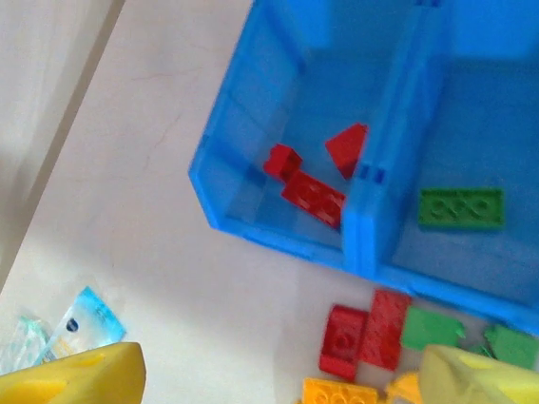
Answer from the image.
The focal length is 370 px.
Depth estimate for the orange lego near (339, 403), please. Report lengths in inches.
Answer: 12.4 in
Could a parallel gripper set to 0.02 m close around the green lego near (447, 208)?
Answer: No
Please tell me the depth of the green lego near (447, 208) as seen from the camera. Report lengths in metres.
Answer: 0.314 m
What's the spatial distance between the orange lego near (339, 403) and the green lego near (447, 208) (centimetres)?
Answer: 18.9 cm
